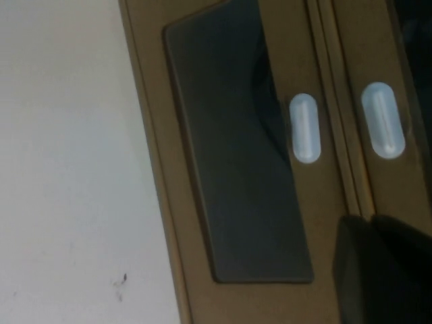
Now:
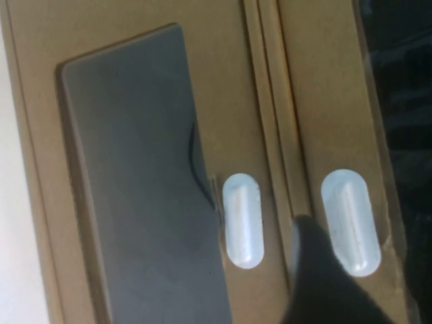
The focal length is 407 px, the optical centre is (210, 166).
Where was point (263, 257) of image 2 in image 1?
[320, 154]
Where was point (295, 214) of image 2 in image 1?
[343, 119]
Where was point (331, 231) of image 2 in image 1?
[370, 128]
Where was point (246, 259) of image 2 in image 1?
[307, 156]
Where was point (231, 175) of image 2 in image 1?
[295, 96]
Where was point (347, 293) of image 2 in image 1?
on the gripper
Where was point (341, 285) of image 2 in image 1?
on the gripper
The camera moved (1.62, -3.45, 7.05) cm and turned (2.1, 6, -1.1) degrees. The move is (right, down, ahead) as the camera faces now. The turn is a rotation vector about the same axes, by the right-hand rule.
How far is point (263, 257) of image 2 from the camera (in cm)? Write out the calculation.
In image 1: (320, 154)
Lens distortion: small
Corrected for the turn = (320, 154) rotated by (-2.1, -6, 1.1) degrees = (275, 171)
Disparity in y = 171 - 257 = -86 px
Pixels from centre = 171 - 166 = 5 px
Depth = (focal length * move down - pixels from centre * move ahead) / disparity = (407 * (-3.45) - 5 * 7.05) / (-86) = (-1404.15 - 35.25) / (-86) = -1439.4 / (-86) = 16.7 cm
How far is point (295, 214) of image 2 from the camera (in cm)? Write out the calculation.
In image 1: (343, 119)
Lens distortion: small
Corrected for the turn = (343, 119) rotated by (-2.1, -6, 1.1) degrees = (298, 137)
Disparity in y = 137 - 214 = -77 px
Pixels from centre = 137 - 166 = -29 px
Depth = (focal length * move down - pixels from centre * move ahead) / disparity = (407 * (-3.45) - (-29) * 7.05) / (-77) = (-1404.15 - (-204.45)) / (-77) = -1199.7 / (-77) = 15.6 cm
